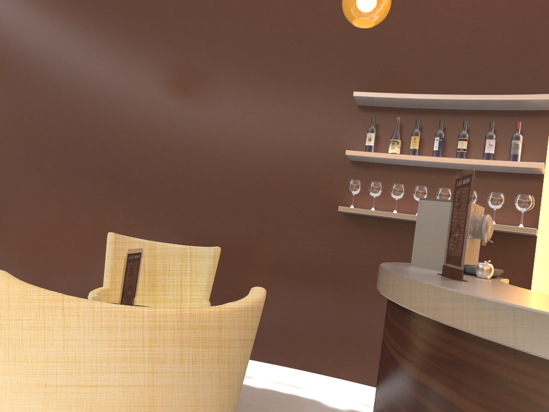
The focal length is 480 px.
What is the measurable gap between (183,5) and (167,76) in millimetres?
626

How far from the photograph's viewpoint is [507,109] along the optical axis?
336 cm

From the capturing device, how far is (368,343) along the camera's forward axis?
11.9 feet

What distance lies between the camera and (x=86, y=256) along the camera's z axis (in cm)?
398

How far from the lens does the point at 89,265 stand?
3.98 meters

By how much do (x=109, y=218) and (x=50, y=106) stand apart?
107 cm

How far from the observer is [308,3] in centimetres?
395

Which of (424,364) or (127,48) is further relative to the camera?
(127,48)

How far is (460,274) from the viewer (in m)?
1.70

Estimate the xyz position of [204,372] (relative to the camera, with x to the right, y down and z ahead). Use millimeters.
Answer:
(-169, 403, 1150)

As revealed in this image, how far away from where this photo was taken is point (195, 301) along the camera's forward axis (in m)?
3.08

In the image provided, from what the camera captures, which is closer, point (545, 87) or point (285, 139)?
point (545, 87)

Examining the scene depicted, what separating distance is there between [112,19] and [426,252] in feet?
10.8

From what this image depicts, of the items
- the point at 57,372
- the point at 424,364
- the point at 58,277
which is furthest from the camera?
the point at 58,277

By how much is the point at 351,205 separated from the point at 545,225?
165 cm

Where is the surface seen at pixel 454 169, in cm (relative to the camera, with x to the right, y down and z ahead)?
(133, -27, 350)

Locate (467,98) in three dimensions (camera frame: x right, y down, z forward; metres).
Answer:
(1.33, -0.74, 3.27)

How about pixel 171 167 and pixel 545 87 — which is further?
pixel 171 167

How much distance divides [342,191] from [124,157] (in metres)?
1.85

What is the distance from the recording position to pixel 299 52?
3.94m

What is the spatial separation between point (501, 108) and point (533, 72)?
32 centimetres

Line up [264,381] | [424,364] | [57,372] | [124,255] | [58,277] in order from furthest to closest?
[58,277] → [264,381] → [124,255] → [424,364] → [57,372]

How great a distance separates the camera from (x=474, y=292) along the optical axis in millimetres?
1291
